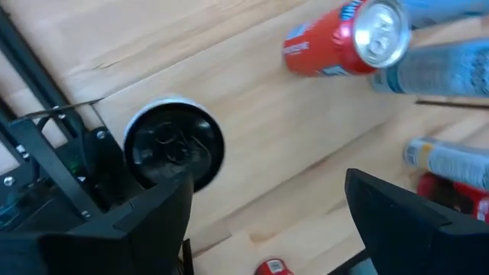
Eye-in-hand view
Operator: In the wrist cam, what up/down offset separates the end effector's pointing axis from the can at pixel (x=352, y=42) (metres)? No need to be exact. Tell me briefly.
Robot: Around 0.06 m up, I think.
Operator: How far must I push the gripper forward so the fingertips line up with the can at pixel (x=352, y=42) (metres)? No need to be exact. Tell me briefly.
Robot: Still 0.11 m.
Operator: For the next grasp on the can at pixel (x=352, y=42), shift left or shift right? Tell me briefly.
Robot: Easy: right.
